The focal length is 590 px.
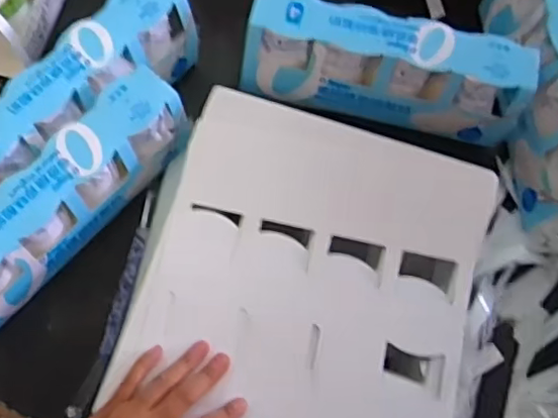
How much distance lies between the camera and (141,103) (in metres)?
0.529

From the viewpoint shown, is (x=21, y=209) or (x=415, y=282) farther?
(x=415, y=282)

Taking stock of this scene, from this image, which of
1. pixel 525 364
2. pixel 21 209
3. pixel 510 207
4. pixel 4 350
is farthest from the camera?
pixel 510 207

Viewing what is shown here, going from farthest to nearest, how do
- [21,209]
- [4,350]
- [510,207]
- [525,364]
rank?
[510,207] > [525,364] > [4,350] > [21,209]

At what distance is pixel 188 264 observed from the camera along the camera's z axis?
52.0cm

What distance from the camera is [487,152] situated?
0.670 metres

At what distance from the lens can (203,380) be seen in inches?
18.63

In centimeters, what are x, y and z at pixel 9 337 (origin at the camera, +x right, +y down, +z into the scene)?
(-25.8, 12.3, 53.3)

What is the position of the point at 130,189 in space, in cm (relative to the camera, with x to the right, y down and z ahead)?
(-14.4, -1.8, 55.9)

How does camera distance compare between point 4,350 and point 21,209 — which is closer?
point 21,209

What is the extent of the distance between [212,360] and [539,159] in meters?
0.374

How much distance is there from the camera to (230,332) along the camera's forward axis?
0.508m

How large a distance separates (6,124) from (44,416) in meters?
0.265

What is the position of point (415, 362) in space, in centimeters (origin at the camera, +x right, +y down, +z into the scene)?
(11.5, 13.4, 51.9)

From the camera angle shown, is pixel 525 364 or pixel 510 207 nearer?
pixel 525 364

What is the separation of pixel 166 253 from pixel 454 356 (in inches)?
10.34

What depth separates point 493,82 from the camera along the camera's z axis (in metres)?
0.578

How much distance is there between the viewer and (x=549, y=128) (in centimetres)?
61.0

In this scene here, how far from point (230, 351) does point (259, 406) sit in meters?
0.051

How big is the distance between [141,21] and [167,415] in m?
0.356

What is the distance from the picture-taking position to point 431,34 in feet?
1.928

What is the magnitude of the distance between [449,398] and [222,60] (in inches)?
16.35

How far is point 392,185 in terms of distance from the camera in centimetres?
55.8
